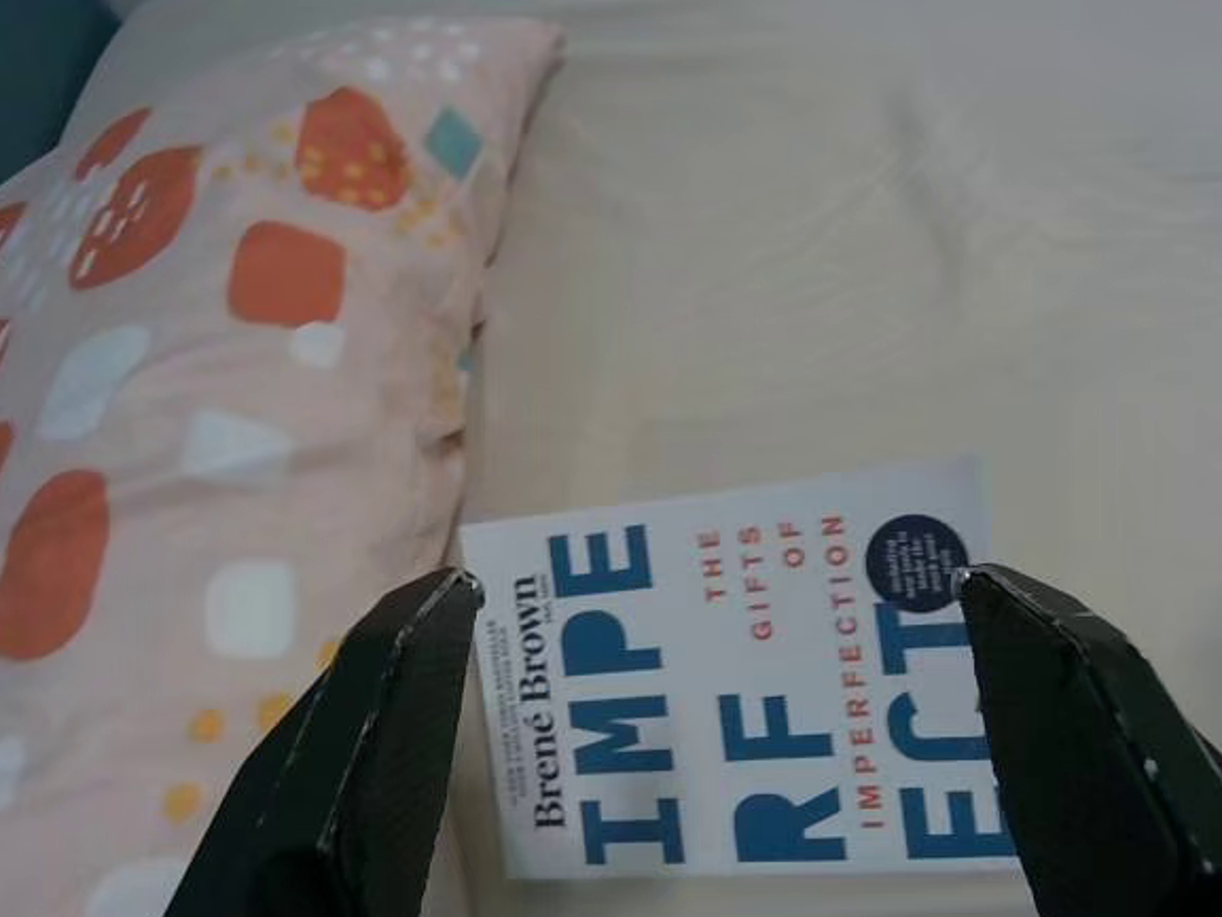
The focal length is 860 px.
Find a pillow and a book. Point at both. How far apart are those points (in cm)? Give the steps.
Pillow: pixel (210, 422), depth ≈ 34.8 cm
Book: pixel (738, 676), depth ≈ 32.5 cm
Offset across the image ≈ 23.4 cm
Depth offset = 34.8 - 32.5 = 2.3 cm
Distance = √(offset across the image² + depth offset²) = √(23.4² + 2.3²) = 23.5 cm
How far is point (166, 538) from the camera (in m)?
0.33
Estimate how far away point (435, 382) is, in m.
0.41
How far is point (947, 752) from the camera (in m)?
0.30
